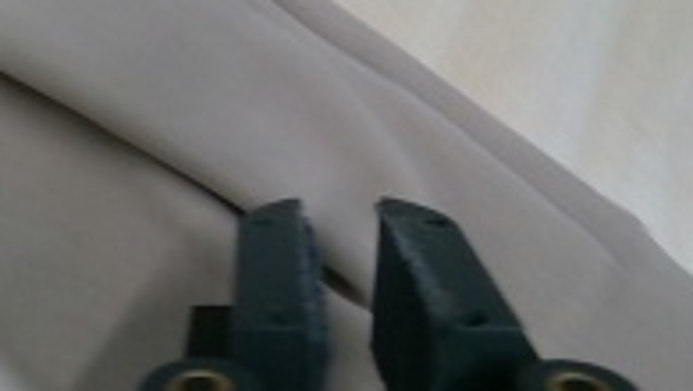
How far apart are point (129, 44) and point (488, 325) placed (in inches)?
3.23

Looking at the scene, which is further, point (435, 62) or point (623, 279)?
point (435, 62)

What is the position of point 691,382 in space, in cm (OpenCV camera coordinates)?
(5.3, 2.9, 12.3)

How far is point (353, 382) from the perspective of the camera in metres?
0.106

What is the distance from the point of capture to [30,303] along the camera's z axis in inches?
3.90

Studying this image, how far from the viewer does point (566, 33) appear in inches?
6.64

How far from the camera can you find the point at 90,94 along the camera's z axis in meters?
0.120

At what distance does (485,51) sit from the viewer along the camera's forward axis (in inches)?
6.37

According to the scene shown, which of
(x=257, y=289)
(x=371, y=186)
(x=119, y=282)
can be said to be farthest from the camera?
(x=371, y=186)

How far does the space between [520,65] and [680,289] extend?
5.5 cm

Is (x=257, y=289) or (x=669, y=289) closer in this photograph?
(x=257, y=289)

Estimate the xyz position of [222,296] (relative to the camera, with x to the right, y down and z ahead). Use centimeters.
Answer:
(-1.8, 1.4, 10.9)

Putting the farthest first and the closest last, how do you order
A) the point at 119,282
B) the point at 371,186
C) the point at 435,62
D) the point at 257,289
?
the point at 435,62
the point at 371,186
the point at 119,282
the point at 257,289

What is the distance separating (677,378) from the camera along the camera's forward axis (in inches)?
4.85

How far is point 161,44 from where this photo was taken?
13.2 centimetres

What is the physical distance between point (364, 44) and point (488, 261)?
2.03 inches

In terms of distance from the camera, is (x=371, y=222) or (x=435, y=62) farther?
(x=435, y=62)

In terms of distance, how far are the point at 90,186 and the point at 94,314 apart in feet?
0.072

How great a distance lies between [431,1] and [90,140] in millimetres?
80

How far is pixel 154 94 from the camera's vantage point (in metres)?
0.124

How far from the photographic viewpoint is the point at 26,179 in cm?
11.1

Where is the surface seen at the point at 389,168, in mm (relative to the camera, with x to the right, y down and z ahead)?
(7, -4, 131)

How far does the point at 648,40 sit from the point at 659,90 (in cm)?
1.3
